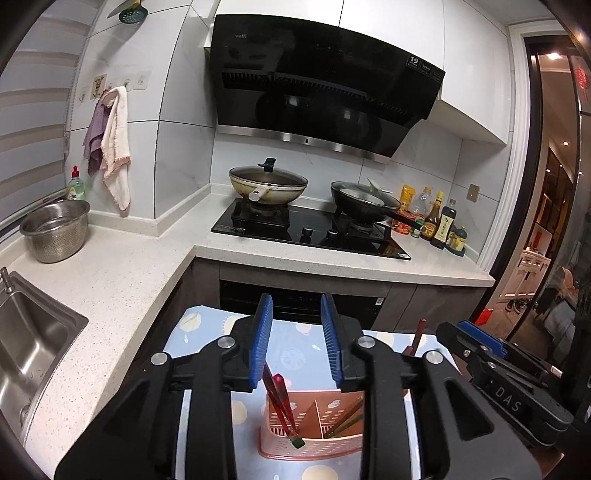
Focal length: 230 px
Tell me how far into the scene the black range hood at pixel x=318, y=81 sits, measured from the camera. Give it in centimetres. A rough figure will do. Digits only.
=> 69
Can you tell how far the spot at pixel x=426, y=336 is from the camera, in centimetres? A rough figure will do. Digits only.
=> 50
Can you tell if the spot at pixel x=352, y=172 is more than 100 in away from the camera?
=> no
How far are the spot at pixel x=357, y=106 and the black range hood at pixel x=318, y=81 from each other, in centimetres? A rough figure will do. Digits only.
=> 23
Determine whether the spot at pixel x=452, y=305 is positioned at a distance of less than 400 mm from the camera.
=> no
